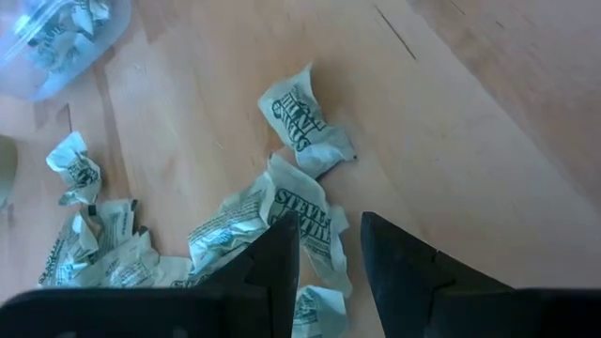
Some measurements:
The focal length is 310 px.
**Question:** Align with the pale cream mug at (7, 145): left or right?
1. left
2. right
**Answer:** 1

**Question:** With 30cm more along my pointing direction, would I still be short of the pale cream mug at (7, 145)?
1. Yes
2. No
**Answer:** 2

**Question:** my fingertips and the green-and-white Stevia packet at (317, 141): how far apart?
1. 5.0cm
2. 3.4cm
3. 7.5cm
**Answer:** 2

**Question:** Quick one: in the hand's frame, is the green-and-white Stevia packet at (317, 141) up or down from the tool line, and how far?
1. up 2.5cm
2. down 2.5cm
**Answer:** 1

